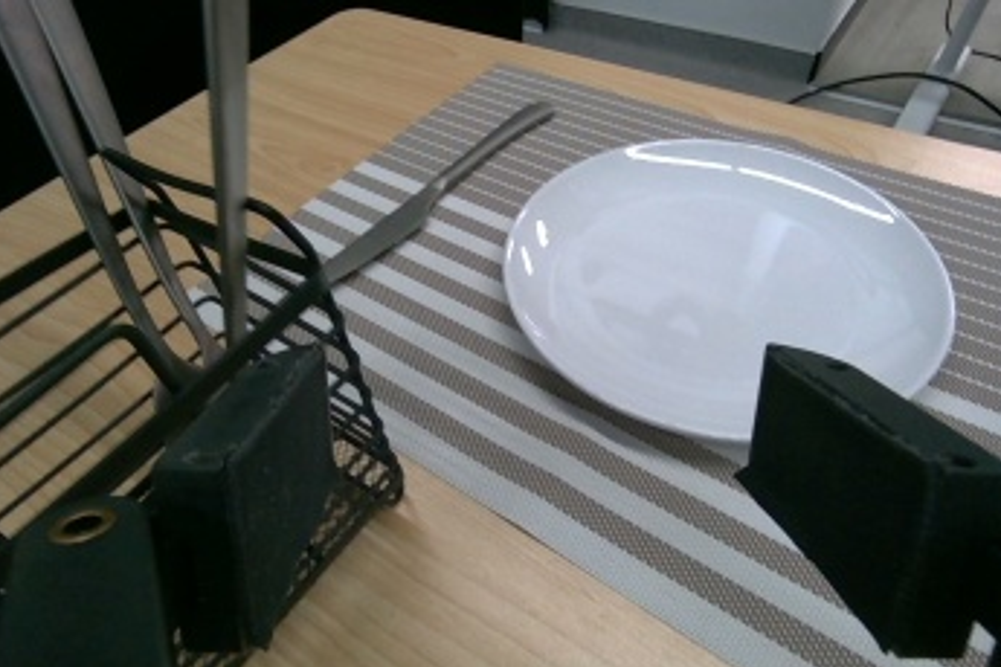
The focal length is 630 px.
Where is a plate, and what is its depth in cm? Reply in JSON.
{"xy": [697, 250], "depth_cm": 32.2}
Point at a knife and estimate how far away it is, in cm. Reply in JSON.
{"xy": [398, 224], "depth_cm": 35.3}
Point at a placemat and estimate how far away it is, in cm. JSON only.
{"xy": [622, 491], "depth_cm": 24.6}
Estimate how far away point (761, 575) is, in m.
0.221
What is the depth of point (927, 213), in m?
0.334
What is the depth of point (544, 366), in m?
0.289
